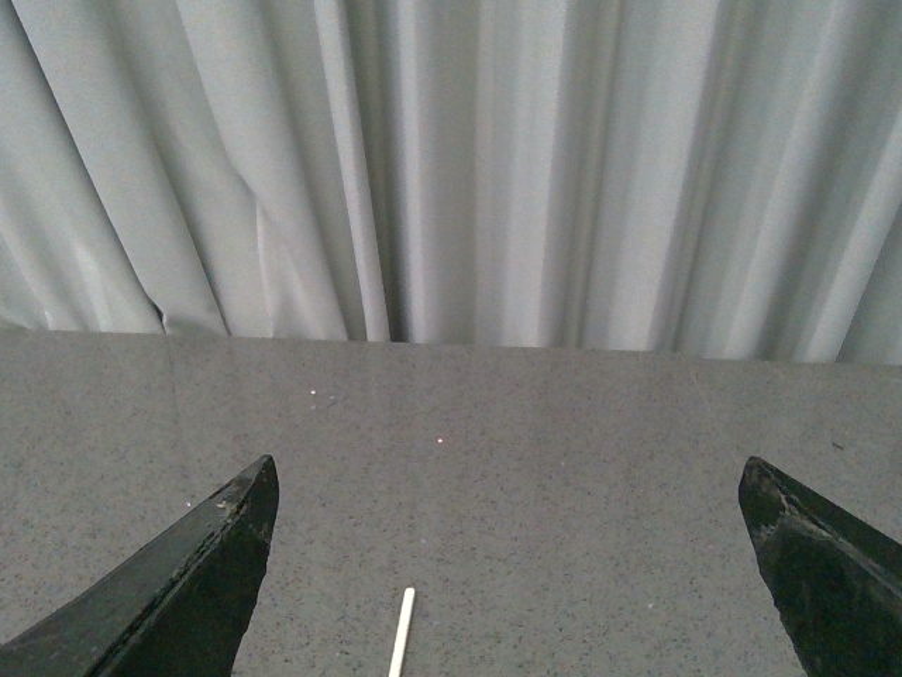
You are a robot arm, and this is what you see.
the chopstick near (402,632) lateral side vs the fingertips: left
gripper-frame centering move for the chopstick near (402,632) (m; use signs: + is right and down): (-0.04, 0.28)
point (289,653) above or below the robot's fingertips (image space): below
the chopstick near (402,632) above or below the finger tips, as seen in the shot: below
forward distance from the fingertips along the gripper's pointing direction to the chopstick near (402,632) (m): 0.15
